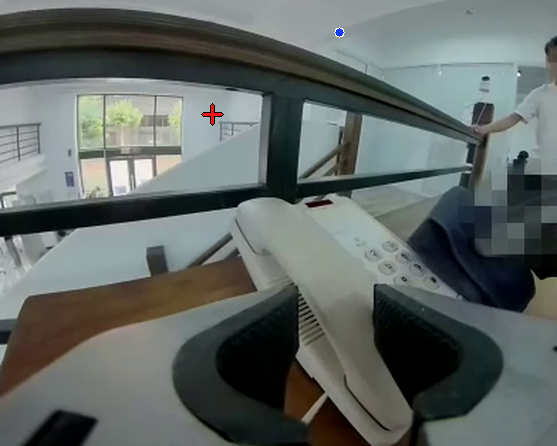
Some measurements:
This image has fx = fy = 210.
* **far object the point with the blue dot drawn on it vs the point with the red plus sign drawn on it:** The point with the red plus sign drawn on it.
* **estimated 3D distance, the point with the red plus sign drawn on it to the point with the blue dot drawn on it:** 722 cm.
